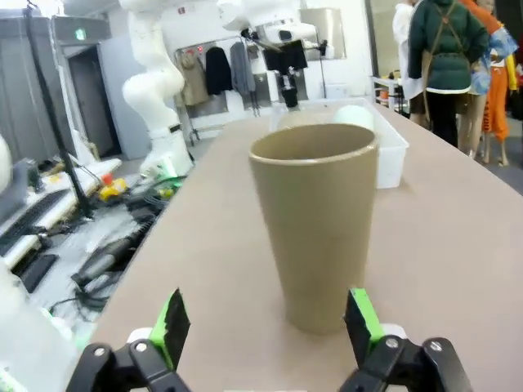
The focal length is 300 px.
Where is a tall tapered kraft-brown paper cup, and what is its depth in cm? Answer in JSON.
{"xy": [313, 171], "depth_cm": 15.5}
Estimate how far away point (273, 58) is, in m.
0.541
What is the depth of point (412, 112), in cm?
209.5
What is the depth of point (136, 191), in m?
0.893
